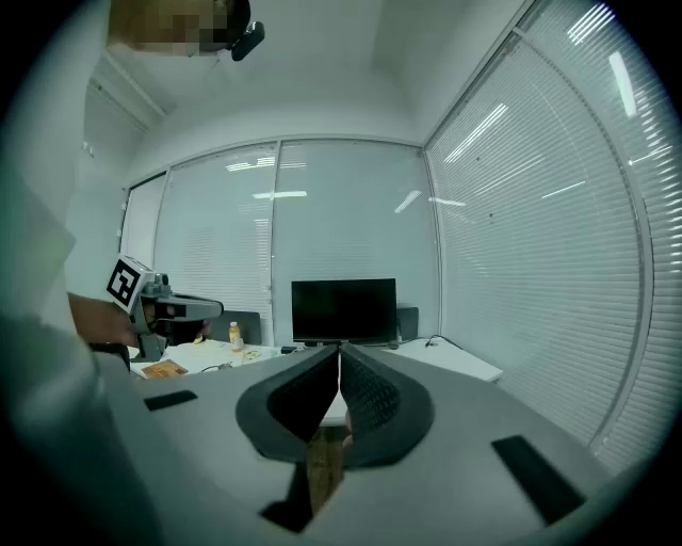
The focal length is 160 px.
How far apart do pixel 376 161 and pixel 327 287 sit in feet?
3.45

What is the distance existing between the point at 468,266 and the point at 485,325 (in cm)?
36.2

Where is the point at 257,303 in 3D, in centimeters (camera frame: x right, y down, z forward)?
(-58.8, 22.1, 101.7)

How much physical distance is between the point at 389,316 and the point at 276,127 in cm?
176.8

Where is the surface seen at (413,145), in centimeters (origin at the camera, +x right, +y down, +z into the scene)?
(61.5, -110.0, 115.0)

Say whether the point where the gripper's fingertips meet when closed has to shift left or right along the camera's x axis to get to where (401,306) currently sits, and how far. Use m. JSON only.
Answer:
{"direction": "right", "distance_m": 0.409}

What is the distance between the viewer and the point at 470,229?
808 millimetres

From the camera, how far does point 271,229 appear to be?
3.453ft

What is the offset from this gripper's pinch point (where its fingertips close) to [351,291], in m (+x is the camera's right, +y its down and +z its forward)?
(0.047, 0.062, 0.785)

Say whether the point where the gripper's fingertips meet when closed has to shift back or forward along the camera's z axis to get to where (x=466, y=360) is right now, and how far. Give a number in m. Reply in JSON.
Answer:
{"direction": "forward", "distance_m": 0.580}

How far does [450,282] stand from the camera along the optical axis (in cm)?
102.9

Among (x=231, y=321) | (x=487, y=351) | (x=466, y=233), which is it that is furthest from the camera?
(x=231, y=321)

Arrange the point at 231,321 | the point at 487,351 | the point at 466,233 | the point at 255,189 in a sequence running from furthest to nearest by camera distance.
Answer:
the point at 255,189, the point at 231,321, the point at 466,233, the point at 487,351

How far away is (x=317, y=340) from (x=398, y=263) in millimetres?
730

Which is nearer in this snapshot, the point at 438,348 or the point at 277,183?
the point at 438,348

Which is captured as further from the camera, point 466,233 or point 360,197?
point 360,197

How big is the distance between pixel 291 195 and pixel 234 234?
1.638ft

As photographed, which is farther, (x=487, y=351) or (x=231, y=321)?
(x=231, y=321)

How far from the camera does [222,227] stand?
1035 mm

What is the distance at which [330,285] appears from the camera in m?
0.89

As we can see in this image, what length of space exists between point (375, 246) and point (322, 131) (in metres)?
1.09

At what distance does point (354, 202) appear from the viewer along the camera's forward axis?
3.622ft

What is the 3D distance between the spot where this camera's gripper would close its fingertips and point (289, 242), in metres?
1.05

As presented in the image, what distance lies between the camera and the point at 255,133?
1.09 m

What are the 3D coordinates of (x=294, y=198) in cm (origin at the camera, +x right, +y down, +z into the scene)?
(-35.2, -51.5, 107.9)

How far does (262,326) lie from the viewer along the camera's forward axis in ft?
3.30

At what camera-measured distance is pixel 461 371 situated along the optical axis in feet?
1.99
